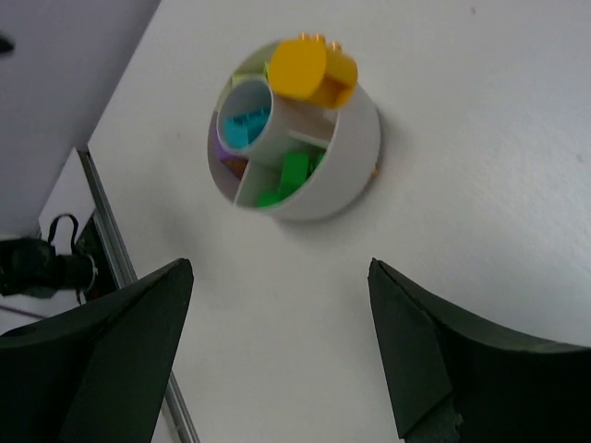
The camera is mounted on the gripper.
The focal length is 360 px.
The lateral correction needed for the orange lego at [310, 71] is to the right.
The gripper's remaining advance to be level with the orange lego at [310, 71] is 5.8 inches.
